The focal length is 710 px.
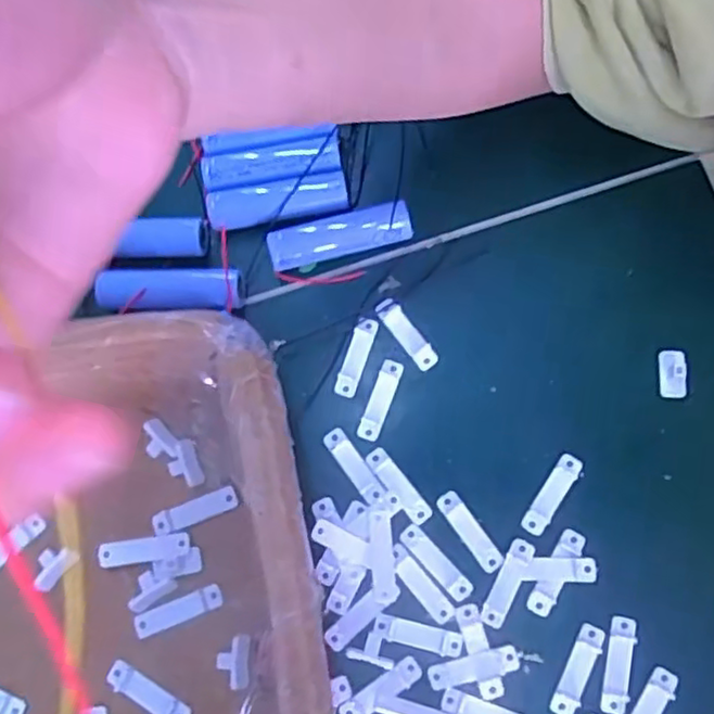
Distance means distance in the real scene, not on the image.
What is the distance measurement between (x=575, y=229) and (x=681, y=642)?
190 millimetres

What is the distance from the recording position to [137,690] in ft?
0.93

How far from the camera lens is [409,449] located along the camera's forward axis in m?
0.32

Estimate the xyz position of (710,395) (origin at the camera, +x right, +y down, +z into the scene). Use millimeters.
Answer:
(156, 17, 315)

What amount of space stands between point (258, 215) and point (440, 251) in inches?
3.43

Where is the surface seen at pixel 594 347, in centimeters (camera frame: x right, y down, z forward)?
(10.8, -0.4, 32.4)

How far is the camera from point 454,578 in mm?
302

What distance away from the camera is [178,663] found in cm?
28.9

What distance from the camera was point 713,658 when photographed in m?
0.31

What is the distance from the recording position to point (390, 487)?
1.022 ft

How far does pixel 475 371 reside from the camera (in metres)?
0.32

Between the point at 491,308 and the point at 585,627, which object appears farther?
the point at 491,308

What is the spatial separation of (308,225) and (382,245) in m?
0.04

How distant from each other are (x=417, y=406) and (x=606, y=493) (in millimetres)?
89

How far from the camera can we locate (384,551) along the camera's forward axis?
11.89 inches

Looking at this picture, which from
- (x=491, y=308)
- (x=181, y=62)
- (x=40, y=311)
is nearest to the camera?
(x=40, y=311)

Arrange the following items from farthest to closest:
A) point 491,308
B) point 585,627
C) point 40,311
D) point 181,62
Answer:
1. point 491,308
2. point 585,627
3. point 181,62
4. point 40,311

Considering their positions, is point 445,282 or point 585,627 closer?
point 585,627

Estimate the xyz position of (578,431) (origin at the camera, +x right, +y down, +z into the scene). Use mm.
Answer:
(98, 33, 314)

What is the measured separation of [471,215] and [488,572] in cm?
16.4

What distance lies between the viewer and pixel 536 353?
326 mm

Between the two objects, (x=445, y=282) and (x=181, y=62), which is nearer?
(x=181, y=62)

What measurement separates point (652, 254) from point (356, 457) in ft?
0.55
